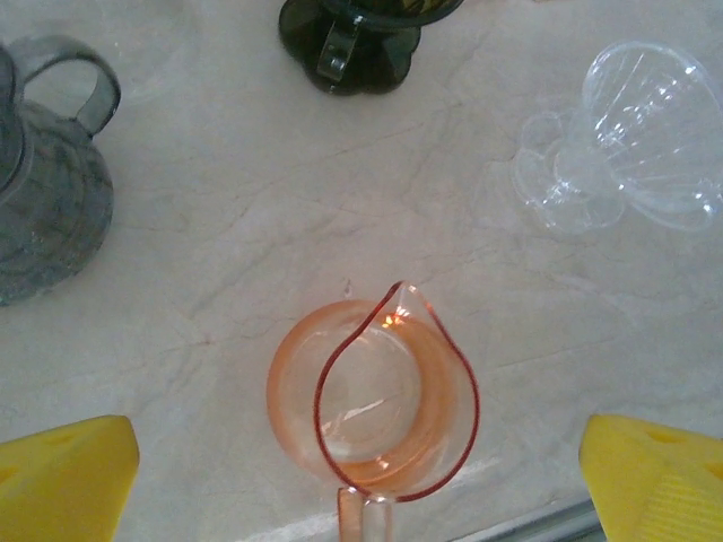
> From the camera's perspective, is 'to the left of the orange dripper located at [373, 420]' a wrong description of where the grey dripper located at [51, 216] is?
no
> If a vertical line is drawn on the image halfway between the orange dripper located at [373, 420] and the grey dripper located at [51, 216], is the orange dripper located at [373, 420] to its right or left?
right
